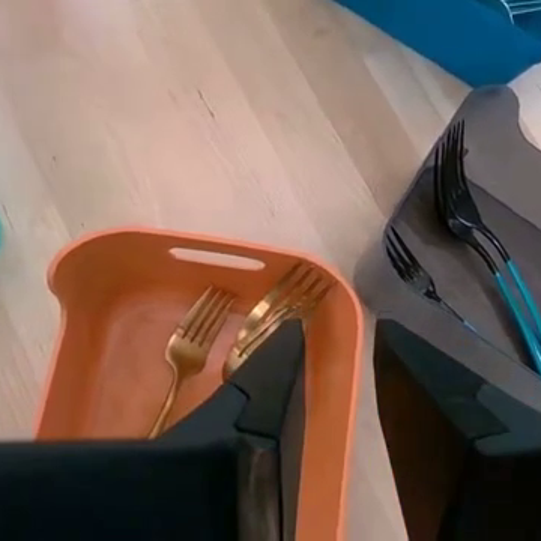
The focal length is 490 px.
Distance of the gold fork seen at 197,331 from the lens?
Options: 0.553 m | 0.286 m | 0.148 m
0.286 m
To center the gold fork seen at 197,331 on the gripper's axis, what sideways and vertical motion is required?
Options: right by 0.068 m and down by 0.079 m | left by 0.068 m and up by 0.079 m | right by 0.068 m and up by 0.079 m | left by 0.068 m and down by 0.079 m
left by 0.068 m and down by 0.079 m
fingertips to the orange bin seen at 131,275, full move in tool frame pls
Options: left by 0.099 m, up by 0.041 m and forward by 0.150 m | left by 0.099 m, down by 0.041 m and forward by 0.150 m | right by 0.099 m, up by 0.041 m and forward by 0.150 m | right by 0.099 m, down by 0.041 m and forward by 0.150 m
left by 0.099 m, down by 0.041 m and forward by 0.150 m
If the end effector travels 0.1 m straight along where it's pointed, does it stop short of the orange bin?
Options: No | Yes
Yes
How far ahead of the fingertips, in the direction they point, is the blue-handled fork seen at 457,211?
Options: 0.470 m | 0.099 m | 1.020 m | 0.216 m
0.216 m
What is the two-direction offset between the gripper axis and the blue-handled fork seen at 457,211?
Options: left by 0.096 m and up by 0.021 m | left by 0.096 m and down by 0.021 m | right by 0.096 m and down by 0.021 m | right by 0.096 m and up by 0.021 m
right by 0.096 m and down by 0.021 m
